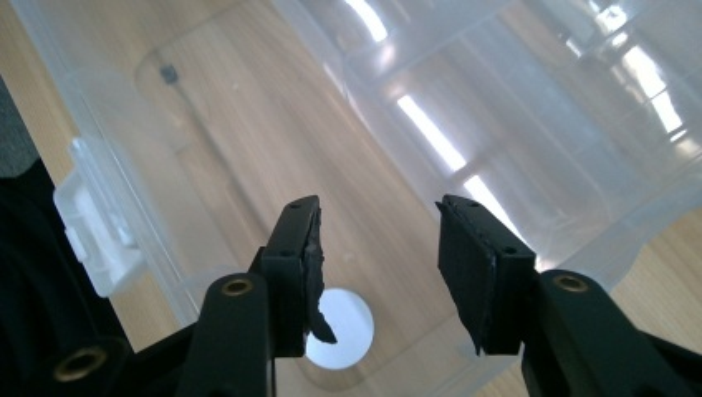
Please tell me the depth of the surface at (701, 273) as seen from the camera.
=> Looking through the camera, the surface at (701, 273) is about 24.2 centimeters away.
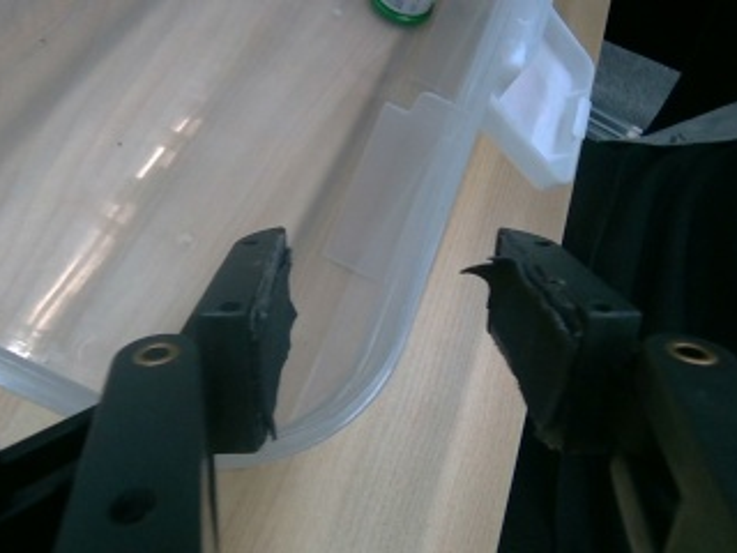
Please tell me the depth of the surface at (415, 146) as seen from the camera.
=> Looking through the camera, the surface at (415, 146) is about 13.3 centimeters away.
